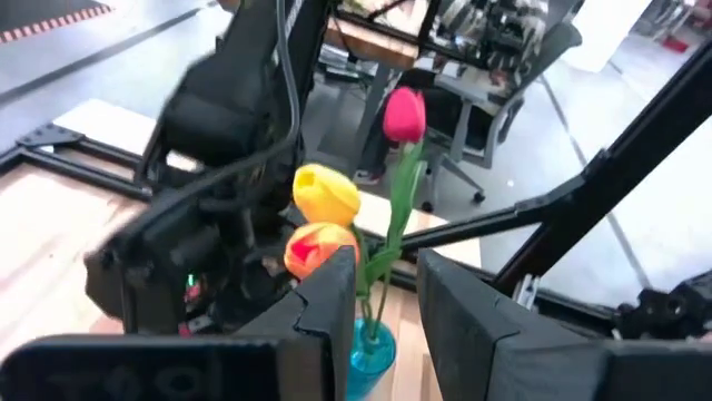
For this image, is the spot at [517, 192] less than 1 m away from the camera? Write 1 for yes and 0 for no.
0

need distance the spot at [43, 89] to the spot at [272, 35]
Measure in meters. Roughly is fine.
2.5

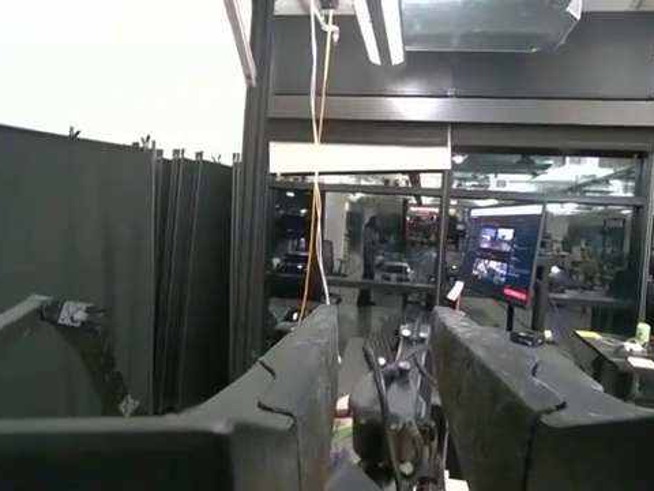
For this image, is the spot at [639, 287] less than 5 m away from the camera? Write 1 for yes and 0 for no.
1

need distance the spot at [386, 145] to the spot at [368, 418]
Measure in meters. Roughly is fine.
3.3

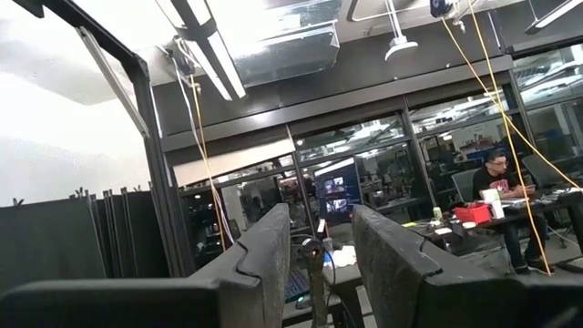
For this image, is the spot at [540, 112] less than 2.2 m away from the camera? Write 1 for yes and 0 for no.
0

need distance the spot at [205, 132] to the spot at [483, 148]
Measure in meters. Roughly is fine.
3.5

